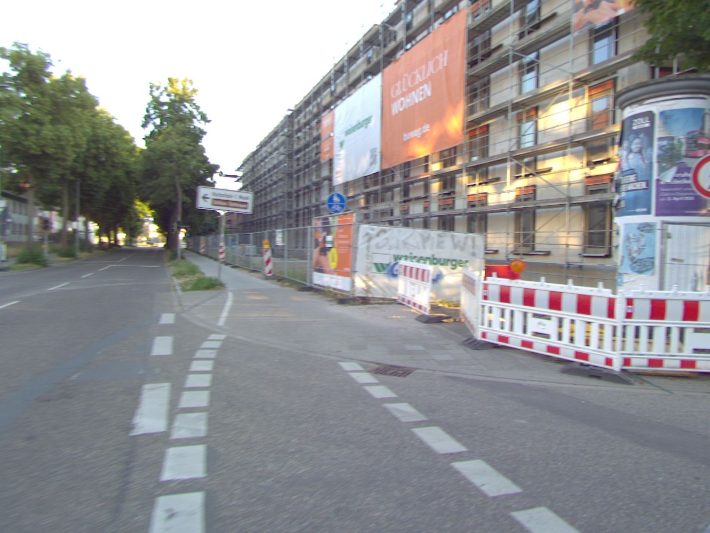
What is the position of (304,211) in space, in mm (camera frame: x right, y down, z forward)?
(-5384, -5615, 51148)

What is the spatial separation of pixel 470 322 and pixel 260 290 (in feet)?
26.7

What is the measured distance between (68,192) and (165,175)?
10397 millimetres

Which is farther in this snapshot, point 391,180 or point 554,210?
point 391,180

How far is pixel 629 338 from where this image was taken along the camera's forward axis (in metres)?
8.11

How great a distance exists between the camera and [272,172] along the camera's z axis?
2570 inches

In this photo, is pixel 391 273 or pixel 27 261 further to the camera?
pixel 27 261

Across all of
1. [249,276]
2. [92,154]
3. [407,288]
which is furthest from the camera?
[92,154]

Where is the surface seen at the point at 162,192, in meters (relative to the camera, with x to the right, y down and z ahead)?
(-15.47, -5.78, 38.89)

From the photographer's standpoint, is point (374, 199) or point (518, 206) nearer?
point (518, 206)

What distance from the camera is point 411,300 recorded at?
11002mm

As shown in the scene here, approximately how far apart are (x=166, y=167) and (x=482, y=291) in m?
38.2

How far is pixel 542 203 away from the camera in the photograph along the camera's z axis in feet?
58.3

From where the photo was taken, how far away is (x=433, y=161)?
26.6 meters

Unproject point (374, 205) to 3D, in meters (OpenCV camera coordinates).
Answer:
(1.42, -4.15, 34.06)

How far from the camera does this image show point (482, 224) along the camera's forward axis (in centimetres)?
2263

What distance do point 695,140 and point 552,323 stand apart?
3.61m

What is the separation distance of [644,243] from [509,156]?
1208 centimetres

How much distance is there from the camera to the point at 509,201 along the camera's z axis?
19.0 m

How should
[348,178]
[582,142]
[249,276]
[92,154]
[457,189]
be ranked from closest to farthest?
[582,142], [249,276], [457,189], [348,178], [92,154]

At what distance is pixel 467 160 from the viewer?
2365cm

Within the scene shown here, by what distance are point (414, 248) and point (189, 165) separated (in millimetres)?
31746

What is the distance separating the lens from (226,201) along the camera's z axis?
15903 millimetres
